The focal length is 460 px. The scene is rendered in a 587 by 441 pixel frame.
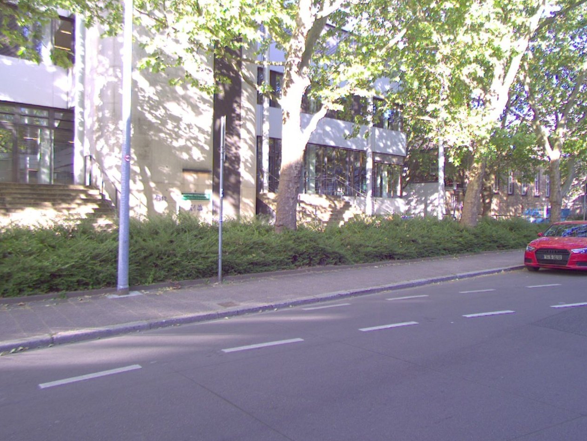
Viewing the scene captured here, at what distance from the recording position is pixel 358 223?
14523mm

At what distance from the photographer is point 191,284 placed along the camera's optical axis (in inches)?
352

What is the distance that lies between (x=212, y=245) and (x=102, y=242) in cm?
217

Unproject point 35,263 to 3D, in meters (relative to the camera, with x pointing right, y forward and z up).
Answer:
(-4.12, 7.34, -0.67)

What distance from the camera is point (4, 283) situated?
23.4 ft

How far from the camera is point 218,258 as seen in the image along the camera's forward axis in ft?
31.2

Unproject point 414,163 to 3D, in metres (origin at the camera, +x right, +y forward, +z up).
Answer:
(11.59, 44.67, 5.29)

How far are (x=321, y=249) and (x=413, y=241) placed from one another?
4.06 metres

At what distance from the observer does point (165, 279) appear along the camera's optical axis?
28.8 ft

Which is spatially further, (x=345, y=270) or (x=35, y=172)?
(x=35, y=172)

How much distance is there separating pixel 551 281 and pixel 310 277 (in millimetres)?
5679

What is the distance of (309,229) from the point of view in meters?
11.5

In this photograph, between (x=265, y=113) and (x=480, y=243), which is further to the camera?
(x=265, y=113)

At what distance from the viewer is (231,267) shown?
9.77 m

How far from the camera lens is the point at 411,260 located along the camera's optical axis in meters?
13.7

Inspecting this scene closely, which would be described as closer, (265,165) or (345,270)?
(345,270)

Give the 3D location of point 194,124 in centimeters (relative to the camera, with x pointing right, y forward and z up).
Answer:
(-384, 1787, 360)

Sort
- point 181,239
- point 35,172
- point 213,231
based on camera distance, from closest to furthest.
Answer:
point 181,239
point 213,231
point 35,172

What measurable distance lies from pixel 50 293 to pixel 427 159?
3863 centimetres

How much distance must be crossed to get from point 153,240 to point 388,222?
8.53 metres

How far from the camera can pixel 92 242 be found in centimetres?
864

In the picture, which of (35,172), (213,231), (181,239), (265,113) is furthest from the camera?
(265,113)

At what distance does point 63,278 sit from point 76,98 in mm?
10427
